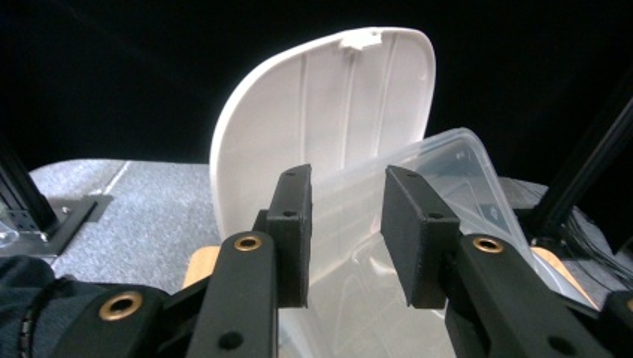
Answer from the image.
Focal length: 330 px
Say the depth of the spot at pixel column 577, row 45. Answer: approx. 1.066 metres
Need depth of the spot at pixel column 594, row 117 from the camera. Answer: approx. 1.241 metres
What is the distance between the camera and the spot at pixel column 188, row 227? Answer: approx. 1.325 metres
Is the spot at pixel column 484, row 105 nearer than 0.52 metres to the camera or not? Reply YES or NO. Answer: NO
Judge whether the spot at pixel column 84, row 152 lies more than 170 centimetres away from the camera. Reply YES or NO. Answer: NO
